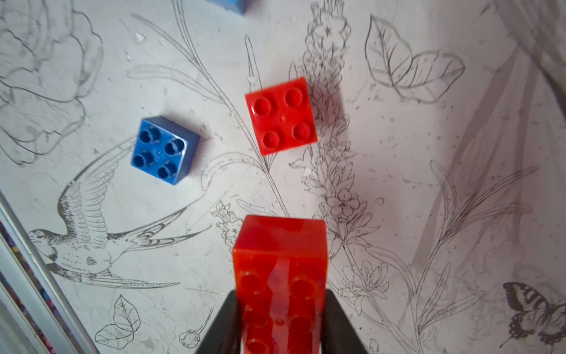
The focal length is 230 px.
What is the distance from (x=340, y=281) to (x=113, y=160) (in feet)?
0.647

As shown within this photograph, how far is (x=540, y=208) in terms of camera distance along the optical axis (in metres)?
0.170

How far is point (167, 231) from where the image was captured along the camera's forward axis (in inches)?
7.28

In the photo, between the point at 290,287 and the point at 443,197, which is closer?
the point at 290,287

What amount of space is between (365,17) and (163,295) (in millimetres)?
252

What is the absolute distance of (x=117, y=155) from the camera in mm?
167

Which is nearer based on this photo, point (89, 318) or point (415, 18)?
point (415, 18)

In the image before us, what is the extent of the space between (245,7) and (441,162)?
0.525 ft

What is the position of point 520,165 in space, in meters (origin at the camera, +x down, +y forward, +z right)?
(-0.007, 0.161, 0.164)

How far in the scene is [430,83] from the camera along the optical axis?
0.482ft

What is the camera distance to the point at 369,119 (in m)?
0.155

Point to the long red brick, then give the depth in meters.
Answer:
(278,252), 0.075 meters

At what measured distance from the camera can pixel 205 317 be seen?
210mm

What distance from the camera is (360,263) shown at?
18.8 centimetres

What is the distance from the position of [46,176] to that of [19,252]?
82mm

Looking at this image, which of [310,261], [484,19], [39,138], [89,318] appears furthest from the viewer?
[89,318]

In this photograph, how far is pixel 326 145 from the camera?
6.33 inches

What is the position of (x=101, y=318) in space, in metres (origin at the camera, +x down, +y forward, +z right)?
(0.123, 0.216, -0.171)
